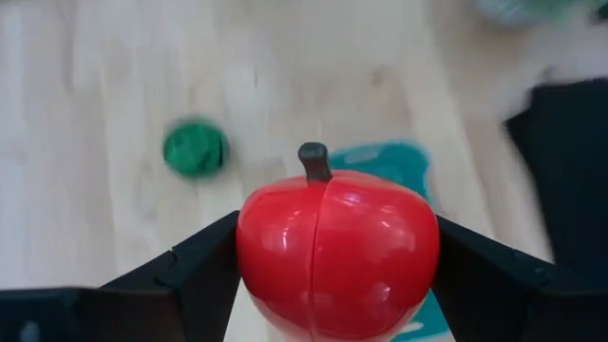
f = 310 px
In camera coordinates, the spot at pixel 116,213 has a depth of 319 mm.
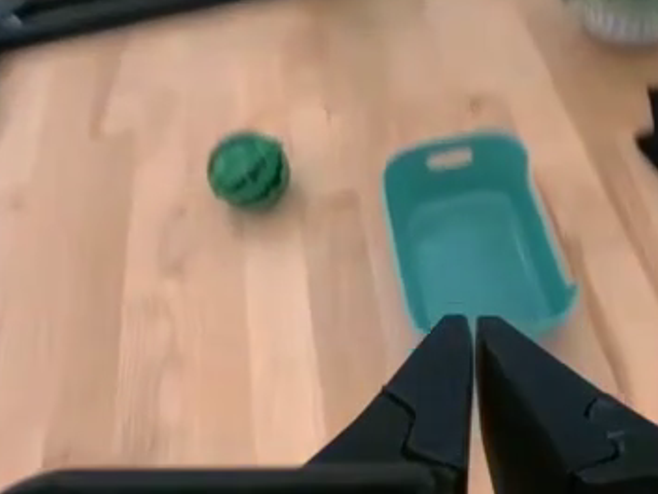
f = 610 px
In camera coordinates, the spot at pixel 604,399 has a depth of 69 mm.
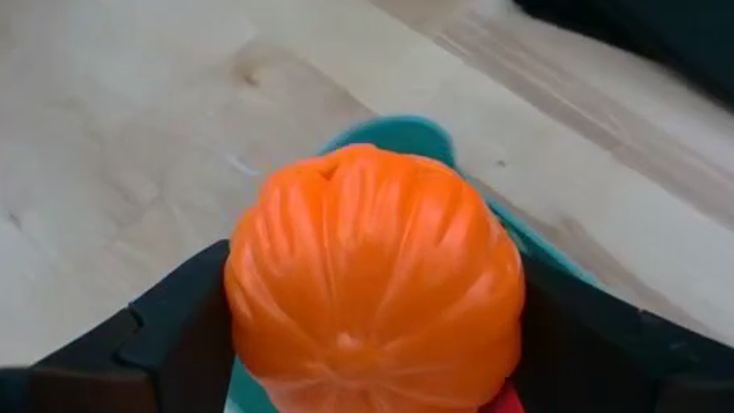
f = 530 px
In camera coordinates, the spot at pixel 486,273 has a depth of 76 mm.
